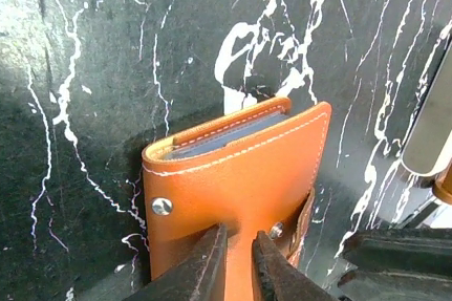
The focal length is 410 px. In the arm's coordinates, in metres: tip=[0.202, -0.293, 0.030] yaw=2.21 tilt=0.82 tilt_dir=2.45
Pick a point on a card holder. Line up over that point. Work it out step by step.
Card holder: at (212, 174)
Spot straight below the gripper: (231, 232)
Gap right in the image ~ -0.007 m
Gap up in the image ~ 0.031 m
Image right, in the arm's axes = (cos(yaw), sin(yaw)) = (cos(2.21), sin(2.21)) = (-0.597, 0.803)
Image up, in the arm's axes = (-sin(yaw), cos(yaw)) = (-0.803, -0.597)
Move = gap right * image right + gap up * image up = -0.007 * (-0.597, 0.803) + 0.031 * (-0.803, -0.597) = (-0.021, -0.024) m
Goal = tip + move = (0.202, -0.293) + (-0.021, -0.024) = (0.181, -0.317) m
Distance to move = sqrt((-0.021)**2 + (-0.024)**2) = 0.032 m
Lined up before the move (within 0.02 m)? 0.032 >= 0.02, so no
